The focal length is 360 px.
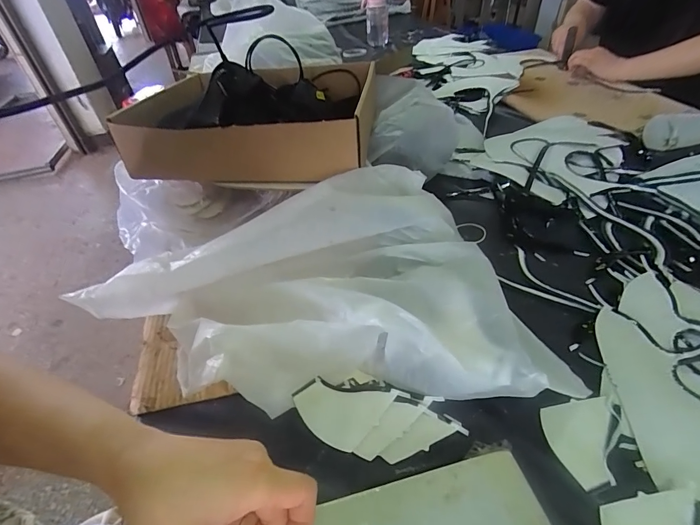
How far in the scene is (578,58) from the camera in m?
0.901

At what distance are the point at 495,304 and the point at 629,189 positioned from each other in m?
0.415

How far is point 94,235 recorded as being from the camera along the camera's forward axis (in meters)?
1.721

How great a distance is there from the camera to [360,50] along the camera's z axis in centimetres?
130.4

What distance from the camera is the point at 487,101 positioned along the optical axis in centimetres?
87.6

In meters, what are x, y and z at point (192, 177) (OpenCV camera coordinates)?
(-0.214, -0.115, 0.490)

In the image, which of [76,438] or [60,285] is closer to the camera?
[76,438]

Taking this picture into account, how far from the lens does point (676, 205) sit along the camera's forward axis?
0.541 m

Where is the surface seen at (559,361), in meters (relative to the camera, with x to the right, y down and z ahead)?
(0.215, 0.102, 0.371)

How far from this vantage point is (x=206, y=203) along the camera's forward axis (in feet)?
1.773

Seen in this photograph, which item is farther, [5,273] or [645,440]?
[5,273]

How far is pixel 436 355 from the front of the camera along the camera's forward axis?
31.8 centimetres

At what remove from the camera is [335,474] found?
308mm

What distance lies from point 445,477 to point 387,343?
0.116 meters

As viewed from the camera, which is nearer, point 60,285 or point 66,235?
point 60,285

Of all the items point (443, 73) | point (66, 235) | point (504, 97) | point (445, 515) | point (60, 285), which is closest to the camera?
point (445, 515)

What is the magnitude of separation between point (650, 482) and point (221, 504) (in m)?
0.329

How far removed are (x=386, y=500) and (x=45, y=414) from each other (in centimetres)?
24.3

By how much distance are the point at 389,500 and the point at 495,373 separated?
0.133 metres

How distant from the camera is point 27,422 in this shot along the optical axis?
235 mm

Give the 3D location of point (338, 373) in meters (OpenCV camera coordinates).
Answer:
(-0.011, 0.107, 0.352)

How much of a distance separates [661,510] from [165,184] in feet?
2.087

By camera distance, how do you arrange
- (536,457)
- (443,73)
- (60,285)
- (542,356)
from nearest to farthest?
(536,457)
(542,356)
(443,73)
(60,285)
